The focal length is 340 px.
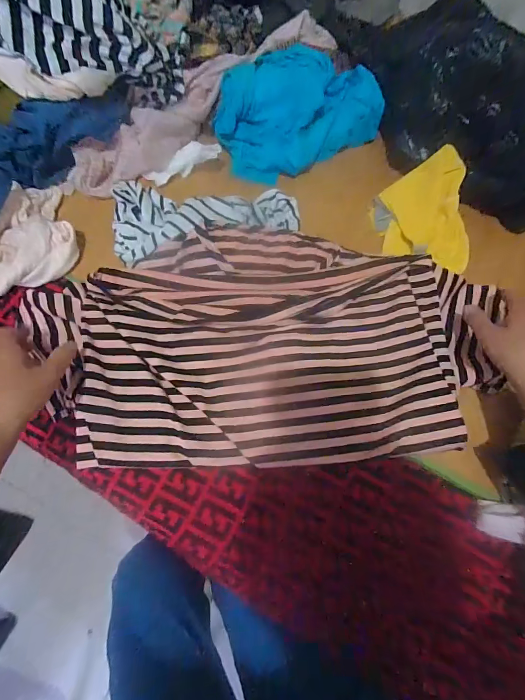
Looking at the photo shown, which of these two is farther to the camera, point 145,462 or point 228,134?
point 228,134

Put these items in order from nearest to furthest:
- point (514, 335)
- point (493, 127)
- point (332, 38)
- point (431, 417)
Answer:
point (514, 335), point (431, 417), point (493, 127), point (332, 38)

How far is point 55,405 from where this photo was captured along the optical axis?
40.7cm

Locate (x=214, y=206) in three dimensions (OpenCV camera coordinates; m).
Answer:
(-0.068, -0.202, 0.486)

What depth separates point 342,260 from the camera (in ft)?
1.584

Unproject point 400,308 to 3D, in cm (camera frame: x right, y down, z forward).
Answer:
(18.9, -5.7, 47.3)

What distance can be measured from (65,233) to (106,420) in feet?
0.872

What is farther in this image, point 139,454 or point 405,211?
point 405,211

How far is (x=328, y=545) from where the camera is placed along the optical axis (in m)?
0.399

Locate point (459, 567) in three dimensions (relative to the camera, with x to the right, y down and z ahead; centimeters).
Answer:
(22.7, 25.0, 39.5)

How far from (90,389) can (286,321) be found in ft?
0.808

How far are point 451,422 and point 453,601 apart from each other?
0.201 metres

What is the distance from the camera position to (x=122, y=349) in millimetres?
418

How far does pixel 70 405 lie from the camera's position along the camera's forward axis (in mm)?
399

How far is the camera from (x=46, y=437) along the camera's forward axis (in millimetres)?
414

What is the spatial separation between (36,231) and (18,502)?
70.6cm

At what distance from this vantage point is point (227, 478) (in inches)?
15.87

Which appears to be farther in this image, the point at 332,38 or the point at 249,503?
the point at 332,38

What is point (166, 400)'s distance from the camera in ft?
1.334

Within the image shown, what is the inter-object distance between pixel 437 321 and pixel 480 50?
1.294ft

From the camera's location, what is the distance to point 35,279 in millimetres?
451

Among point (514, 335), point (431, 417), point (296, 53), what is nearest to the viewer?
point (514, 335)

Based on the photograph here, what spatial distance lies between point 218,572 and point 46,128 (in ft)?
1.986
